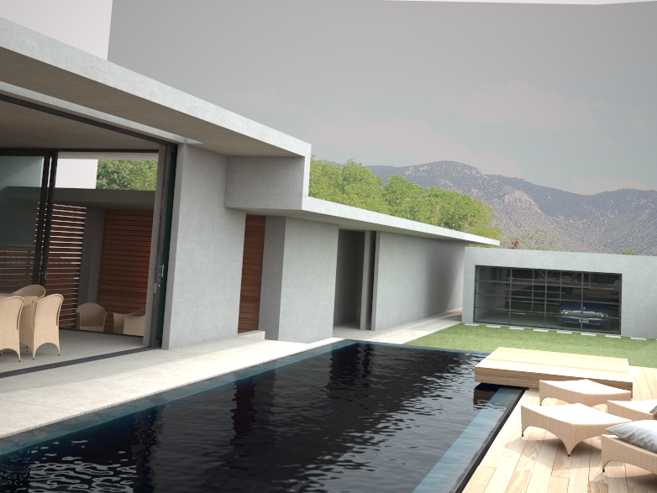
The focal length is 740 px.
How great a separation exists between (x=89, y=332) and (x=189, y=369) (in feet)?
12.7

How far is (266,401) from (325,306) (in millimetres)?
9989

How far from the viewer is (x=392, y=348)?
44.2ft

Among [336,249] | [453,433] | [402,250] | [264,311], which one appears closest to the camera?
[453,433]

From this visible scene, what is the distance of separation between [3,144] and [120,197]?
227 cm

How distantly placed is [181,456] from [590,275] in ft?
73.7

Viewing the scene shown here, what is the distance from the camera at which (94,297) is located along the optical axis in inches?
699

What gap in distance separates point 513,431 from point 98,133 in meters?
7.50

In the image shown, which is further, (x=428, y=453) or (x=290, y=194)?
(x=290, y=194)

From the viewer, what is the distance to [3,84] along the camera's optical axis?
8368 mm

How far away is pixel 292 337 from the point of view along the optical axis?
54.3 ft

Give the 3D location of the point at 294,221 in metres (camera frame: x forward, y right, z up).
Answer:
(16.27, -0.74, 0.56)

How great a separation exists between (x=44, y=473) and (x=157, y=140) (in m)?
6.84

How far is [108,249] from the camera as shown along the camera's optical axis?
17.8 meters

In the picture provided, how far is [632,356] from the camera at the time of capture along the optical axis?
19486mm

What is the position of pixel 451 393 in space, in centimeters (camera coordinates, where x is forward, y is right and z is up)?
(943, 154, -183)

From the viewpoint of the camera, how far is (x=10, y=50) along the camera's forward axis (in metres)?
6.49

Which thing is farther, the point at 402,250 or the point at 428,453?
the point at 402,250

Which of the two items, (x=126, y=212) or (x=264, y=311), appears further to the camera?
(x=126, y=212)

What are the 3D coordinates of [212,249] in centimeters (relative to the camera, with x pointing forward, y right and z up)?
(1299, -200, -3)

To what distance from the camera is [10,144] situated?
1352 cm

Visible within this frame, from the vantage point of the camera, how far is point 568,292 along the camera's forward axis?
26.3m

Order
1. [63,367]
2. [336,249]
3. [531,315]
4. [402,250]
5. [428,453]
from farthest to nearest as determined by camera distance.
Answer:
[531,315] > [402,250] > [336,249] > [63,367] > [428,453]
